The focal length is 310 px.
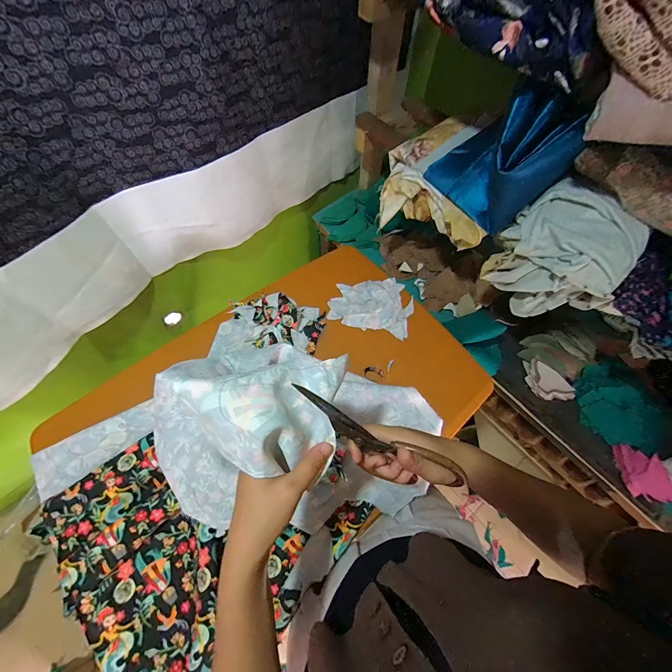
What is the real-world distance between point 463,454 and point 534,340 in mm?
517

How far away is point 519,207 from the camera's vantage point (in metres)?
0.529

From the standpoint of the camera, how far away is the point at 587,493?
79.4 centimetres

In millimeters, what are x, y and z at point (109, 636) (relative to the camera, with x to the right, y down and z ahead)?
(-304, 403, 419)

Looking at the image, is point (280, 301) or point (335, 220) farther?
point (335, 220)

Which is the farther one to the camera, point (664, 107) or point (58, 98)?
point (58, 98)

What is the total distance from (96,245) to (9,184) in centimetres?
17.3

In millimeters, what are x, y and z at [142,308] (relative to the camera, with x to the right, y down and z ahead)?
(-531, -76, 854)

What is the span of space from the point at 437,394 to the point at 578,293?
12.82 inches

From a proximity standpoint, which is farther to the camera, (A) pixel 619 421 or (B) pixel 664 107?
(A) pixel 619 421

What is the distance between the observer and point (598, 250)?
461 mm

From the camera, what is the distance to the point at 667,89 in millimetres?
330

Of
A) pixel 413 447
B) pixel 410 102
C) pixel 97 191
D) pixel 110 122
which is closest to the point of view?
pixel 413 447

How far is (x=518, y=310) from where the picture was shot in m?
0.587

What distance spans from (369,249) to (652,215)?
0.562 m

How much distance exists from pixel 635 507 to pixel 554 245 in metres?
0.553

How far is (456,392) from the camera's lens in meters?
0.679

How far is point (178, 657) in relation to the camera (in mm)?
415

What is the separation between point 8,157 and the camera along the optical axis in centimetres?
45.7

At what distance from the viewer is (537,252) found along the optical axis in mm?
514

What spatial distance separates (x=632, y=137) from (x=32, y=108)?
2.633 feet

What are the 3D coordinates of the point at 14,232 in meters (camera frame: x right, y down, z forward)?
(-0.526, -0.169, 0.509)

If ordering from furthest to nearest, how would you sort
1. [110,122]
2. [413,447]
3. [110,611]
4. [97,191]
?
[97,191] > [110,122] > [110,611] > [413,447]
